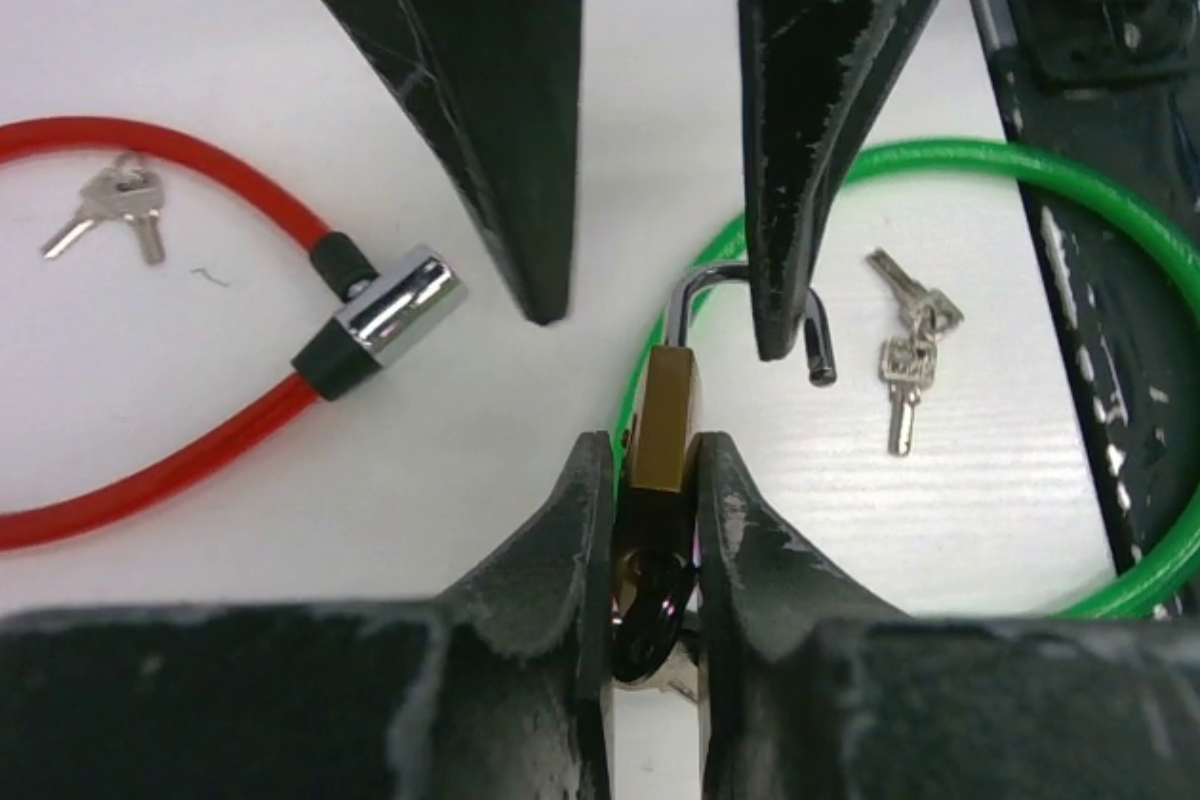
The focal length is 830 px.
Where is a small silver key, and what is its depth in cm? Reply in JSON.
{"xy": [905, 353], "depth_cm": 28.5}
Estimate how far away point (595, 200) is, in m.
0.31
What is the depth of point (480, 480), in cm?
27.5
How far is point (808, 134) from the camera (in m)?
0.10
